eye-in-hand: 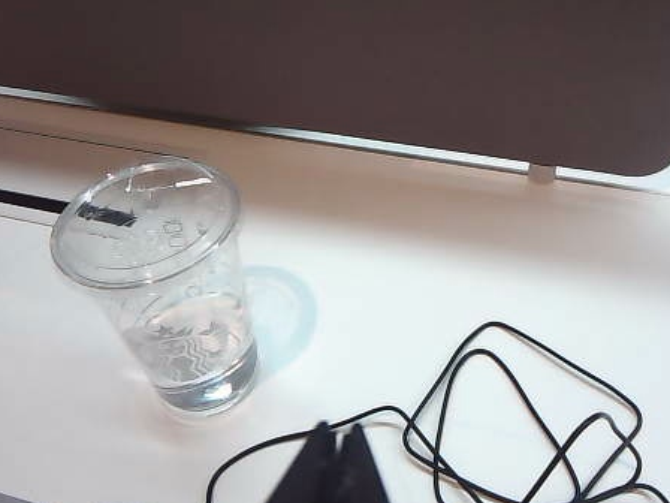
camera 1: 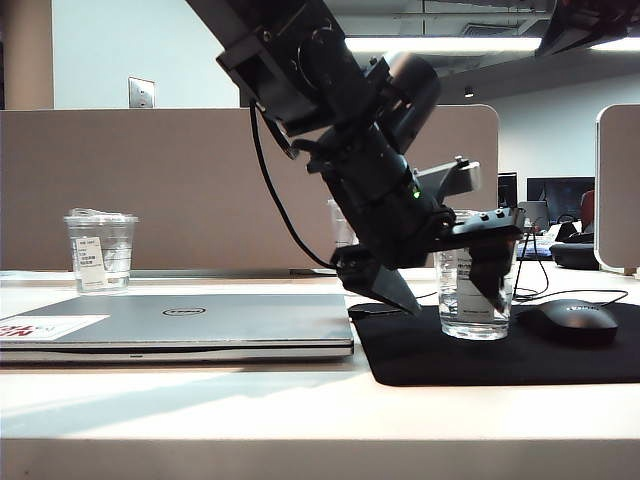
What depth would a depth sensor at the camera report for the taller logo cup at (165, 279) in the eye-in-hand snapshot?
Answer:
That's 33.2 centimetres.
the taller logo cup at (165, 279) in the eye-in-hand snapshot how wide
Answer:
My estimate is 7.9 centimetres.
